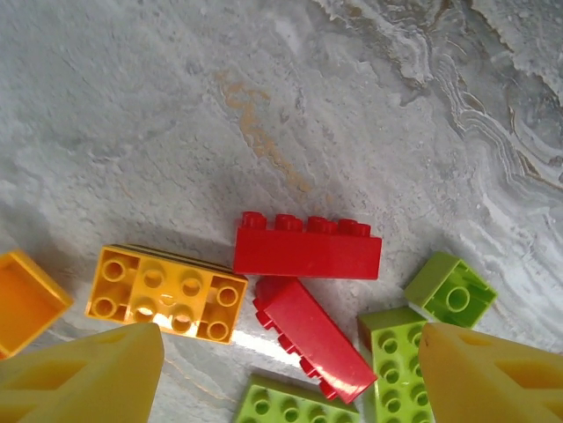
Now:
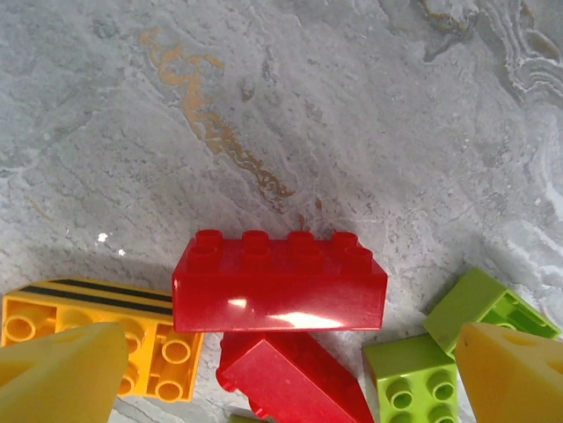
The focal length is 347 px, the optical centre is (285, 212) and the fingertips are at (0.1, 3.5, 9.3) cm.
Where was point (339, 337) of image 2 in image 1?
[340, 307]
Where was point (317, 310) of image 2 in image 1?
[334, 262]
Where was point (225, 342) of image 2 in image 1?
[265, 287]
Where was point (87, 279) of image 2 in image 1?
[152, 247]
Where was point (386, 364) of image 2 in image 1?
[377, 323]
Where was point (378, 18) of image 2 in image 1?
[371, 77]
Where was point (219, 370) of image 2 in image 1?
[261, 309]
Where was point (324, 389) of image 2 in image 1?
[336, 328]
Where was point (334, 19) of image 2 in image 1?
[343, 75]
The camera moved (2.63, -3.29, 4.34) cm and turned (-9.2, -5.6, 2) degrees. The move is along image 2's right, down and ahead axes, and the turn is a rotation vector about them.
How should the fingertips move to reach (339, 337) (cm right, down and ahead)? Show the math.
In image 1: (340, 307)
Lens distortion: small
Corrected for the turn = (340, 307) rotated by (9.2, 5.6, -2) degrees = (376, 248)
Disparity in y = 248 - 337 = -89 px
Pixels from centre = 248 - 212 = 36 px
Depth = (focal length × move down - pixels from centre × move ahead) / disparity = (347 × (-3.29) - 36 × 4.34) / (-89) = (-1141.63 - 156.24) / (-89) = -1297.87 / (-89) = 14.6 cm
Right of the camera = (x - centre x) × depth / focal length = (339 - 285) × 14.6 / 347 = 2.3 cm
Down from the camera = (y - centre y) × depth / focal length = (337 - 212) × 14.6 / 347 = 5.3 cm
Offset = (right, down, depth) - fingertips = (2.3, 5.3, 14.6) - (0.1, 3.5, 9.3) = (2.2, 1.8, 5.3) cm
Is that point where the fingertips would close? no
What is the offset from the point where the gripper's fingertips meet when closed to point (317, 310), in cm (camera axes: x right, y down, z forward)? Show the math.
In image 1: (334, 262)
Lens distortion: small
Corrected for the turn = (334, 262) rotated by (9.2, 5.6, -2) degrees = (369, 204)
Disparity in y = 204 - 310 = -106 px
Pixels from centre = 204 - 212 = -8 px
Depth = (focal length × move down - pixels from centre × move ahead) / disparity = (347 × (-3.29) - (-8) × 4.34) / (-106) = (-1141.63 - (-34.72)) / (-106) = -1106.91 / (-106) = 10.4 cm
Right of the camera = (x - centre x) × depth / focal length = (317 - 285) × 10.4 / 347 = 1.0 cm
Down from the camera = (y - centre y) × depth / focal length = (310 - 212) × 10.4 / 347 = 2.9 cm
Offset = (right, down, depth) - fingertips = (1.0, 2.9, 10.4) - (0.1, 3.5, 9.3) = (0.9, -0.6, 1.1) cm
Is that point where the fingertips would close? maybe
